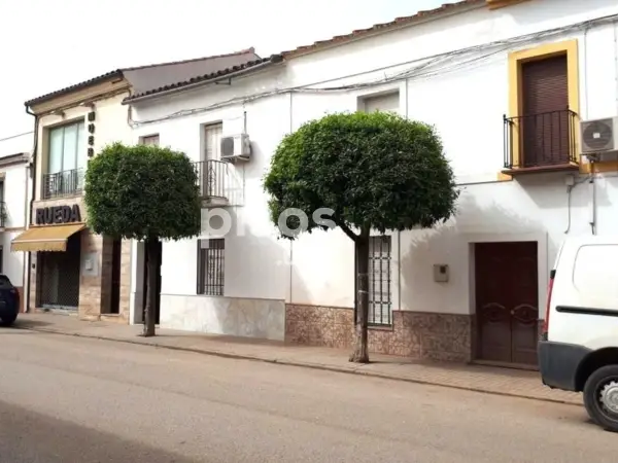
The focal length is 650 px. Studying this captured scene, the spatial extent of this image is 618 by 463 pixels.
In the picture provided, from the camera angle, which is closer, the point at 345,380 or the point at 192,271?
the point at 345,380

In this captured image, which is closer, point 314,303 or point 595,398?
point 595,398

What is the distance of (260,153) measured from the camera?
14821 mm

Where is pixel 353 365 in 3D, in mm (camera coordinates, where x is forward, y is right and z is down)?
(10915, 741, 2235)

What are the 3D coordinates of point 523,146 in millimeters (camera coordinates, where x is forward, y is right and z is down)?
(11020, 3548, -1407)

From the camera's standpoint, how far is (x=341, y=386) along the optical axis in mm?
9170

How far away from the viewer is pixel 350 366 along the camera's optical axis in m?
10.8

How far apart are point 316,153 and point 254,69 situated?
5.23 meters

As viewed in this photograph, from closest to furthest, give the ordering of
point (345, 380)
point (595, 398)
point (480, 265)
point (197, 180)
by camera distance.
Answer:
point (595, 398)
point (345, 380)
point (480, 265)
point (197, 180)

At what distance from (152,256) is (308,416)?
8.46 meters

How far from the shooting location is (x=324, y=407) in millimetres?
7509

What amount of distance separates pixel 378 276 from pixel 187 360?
399 cm

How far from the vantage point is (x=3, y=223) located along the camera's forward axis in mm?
22530

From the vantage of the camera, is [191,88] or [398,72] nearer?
[398,72]

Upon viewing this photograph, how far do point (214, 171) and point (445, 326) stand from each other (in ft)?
22.8

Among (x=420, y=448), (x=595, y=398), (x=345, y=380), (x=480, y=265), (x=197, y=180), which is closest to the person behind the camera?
(x=420, y=448)

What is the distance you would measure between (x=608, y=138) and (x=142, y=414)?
25.1 feet

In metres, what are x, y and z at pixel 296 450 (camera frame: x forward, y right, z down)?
(5.58, -0.11, 1.87)

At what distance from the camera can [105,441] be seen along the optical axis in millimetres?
5689

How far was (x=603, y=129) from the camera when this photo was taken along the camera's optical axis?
9.95 meters

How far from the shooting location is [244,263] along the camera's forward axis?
49.0ft

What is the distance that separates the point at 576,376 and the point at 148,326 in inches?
397

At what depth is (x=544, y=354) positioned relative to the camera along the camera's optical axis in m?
7.33
